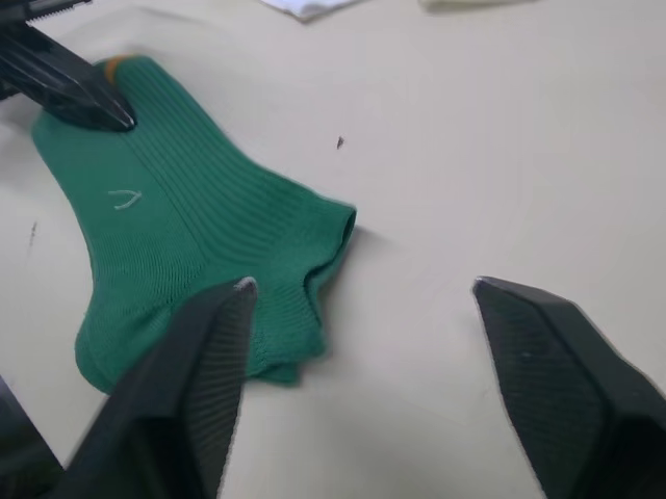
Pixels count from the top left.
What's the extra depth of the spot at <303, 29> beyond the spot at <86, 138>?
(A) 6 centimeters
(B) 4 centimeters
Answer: B
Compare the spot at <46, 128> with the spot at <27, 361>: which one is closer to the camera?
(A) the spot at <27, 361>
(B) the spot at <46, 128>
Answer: A
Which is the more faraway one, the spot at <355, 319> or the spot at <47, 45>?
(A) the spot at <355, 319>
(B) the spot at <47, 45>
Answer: B
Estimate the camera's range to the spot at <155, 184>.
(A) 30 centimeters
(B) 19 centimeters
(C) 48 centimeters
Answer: B
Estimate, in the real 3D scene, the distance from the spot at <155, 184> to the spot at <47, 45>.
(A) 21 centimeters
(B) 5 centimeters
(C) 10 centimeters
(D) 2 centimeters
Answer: C
